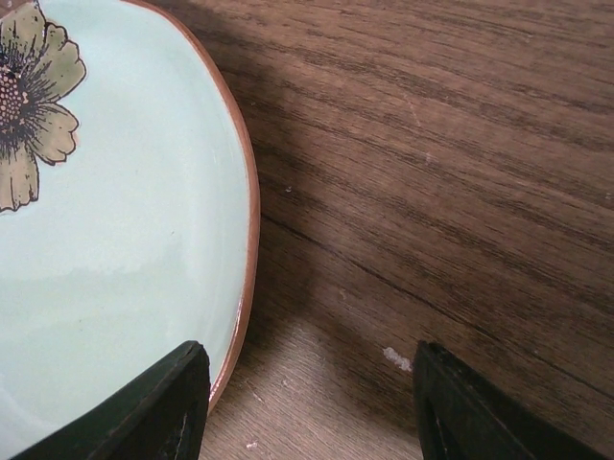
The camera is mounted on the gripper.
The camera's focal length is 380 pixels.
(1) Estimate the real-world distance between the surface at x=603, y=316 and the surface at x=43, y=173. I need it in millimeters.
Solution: About 211 mm.
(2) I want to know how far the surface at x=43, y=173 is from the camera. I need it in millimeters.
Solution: About 165 mm.
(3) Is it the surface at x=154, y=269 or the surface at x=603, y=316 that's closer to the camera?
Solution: The surface at x=603, y=316.
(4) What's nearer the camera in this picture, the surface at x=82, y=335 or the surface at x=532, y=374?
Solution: The surface at x=532, y=374.
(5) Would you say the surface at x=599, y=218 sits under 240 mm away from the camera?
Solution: Yes.
